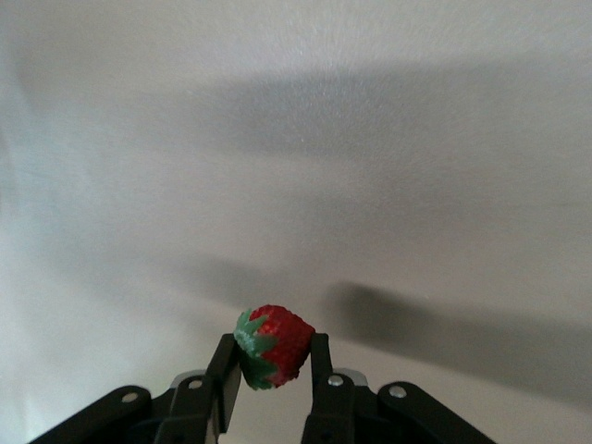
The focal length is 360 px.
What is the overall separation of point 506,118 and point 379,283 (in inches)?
3.30

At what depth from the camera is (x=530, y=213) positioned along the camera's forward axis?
124 millimetres

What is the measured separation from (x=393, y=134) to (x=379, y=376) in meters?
0.12

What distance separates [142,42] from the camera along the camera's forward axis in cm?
18.5

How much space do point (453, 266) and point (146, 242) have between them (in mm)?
197

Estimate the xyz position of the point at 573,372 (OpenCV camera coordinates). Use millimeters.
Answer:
(105, 57, 135)

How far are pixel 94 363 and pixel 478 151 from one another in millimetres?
395

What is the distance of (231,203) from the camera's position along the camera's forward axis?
193 millimetres

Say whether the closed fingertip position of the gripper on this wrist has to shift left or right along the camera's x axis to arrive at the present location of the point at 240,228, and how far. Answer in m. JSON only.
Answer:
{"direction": "left", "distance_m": 0.021}

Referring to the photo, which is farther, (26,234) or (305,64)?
(26,234)

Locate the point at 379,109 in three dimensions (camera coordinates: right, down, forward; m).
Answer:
(0.031, -0.044, 0.137)

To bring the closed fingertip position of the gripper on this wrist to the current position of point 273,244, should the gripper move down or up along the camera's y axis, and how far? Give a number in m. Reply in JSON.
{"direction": "up", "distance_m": 0.049}

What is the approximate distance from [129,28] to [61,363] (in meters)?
0.38

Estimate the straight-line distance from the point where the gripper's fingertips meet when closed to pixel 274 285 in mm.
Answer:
43

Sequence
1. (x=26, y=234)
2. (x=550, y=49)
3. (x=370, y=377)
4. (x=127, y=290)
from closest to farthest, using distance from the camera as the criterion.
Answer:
(x=550, y=49) < (x=370, y=377) < (x=127, y=290) < (x=26, y=234)

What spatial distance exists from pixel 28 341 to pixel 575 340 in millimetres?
530

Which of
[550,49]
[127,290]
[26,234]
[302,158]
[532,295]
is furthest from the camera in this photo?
[26,234]

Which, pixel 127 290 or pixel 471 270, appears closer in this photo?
pixel 471 270

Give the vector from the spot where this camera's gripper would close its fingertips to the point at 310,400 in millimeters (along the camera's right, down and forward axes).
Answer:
(18, 44, 45)

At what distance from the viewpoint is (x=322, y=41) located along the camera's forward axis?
0.14m

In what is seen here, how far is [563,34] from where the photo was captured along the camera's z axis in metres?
0.10

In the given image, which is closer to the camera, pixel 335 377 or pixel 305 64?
pixel 335 377

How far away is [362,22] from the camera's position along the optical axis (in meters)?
0.13

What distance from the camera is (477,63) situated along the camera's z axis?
0.381 feet

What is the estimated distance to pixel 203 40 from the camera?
16.6 cm

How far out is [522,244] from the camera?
12.9cm

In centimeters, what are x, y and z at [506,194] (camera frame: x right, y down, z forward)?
(7.4, -1.0, 12.6)
